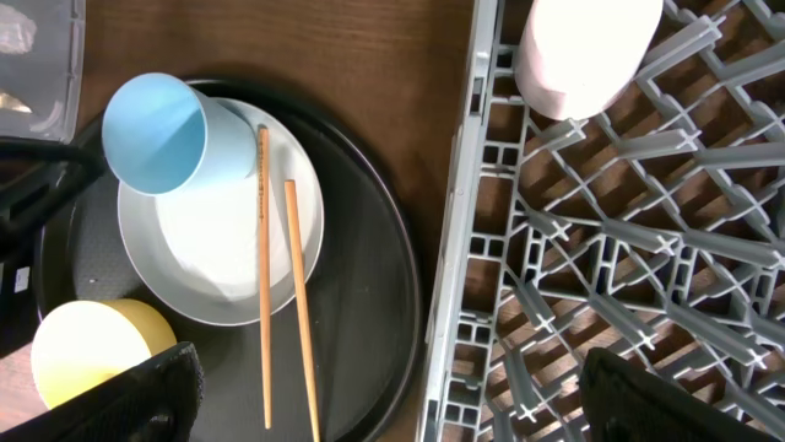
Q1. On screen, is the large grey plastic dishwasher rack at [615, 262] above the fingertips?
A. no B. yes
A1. B. yes

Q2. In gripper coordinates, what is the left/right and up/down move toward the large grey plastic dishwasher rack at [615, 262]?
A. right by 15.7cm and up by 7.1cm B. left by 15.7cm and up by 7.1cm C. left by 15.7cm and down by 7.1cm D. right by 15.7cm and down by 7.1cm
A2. D. right by 15.7cm and down by 7.1cm

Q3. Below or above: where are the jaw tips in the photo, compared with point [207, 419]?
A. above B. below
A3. A. above

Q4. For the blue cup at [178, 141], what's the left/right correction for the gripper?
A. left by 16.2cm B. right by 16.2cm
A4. A. left by 16.2cm

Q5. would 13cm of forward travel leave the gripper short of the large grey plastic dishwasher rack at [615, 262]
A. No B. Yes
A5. B. Yes

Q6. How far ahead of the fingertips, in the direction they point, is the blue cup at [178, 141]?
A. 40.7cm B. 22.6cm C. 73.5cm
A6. B. 22.6cm

